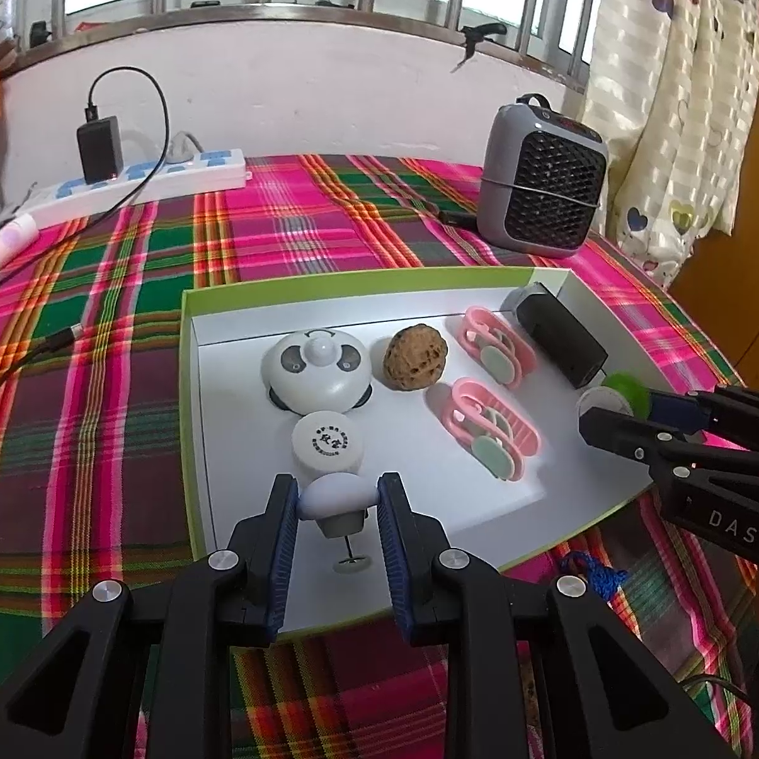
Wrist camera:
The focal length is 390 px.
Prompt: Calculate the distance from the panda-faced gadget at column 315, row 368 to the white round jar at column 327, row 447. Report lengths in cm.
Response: It's about 3.9 cm.

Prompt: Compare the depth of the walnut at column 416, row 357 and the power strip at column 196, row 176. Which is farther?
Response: The power strip sits farther back.

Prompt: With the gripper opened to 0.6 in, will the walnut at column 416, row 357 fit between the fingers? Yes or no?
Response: no

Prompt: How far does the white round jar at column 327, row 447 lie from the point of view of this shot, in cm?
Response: The depth is 13.5 cm.

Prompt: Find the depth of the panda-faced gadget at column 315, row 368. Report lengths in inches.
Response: Estimated at 6.3 in.

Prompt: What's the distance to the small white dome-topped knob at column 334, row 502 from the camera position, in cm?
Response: Depth: 10.8 cm.

